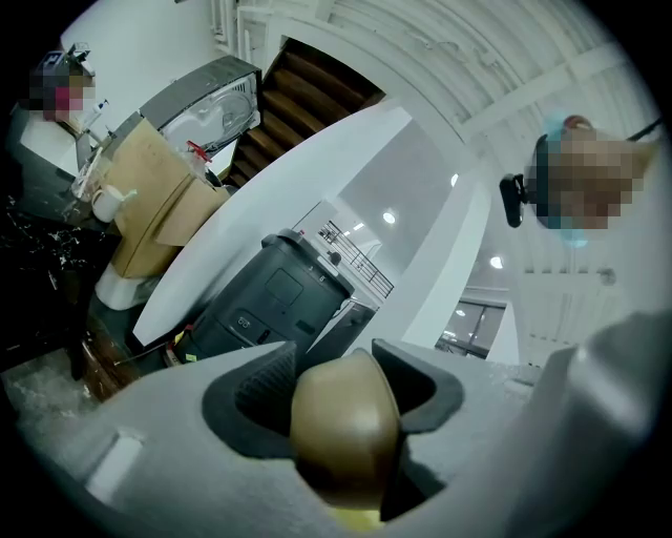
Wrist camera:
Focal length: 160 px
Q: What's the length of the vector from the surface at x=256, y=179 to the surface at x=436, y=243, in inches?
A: Close to 37.1 inches.
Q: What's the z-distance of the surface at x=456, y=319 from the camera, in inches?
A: The depth is 207.1 inches.
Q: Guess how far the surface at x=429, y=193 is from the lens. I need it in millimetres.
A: 3987 millimetres or so.
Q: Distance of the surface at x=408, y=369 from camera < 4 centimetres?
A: no
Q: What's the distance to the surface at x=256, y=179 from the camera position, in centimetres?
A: I'd say 59.0 centimetres.
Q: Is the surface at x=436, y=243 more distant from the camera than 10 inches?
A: yes
